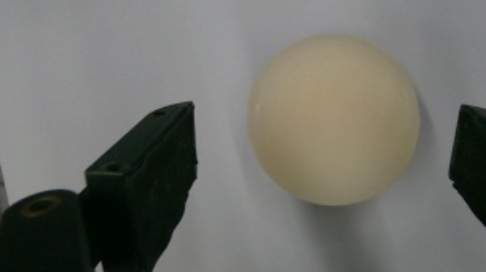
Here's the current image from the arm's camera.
- teleop here, will the smooth cream ball near (333, 107) fit between the pads at 5 in open?
(A) Yes (B) No
- A
- How far off is the smooth cream ball near (333, 107) from whoever took this picture?
(A) 3 in (B) 5 in
- B
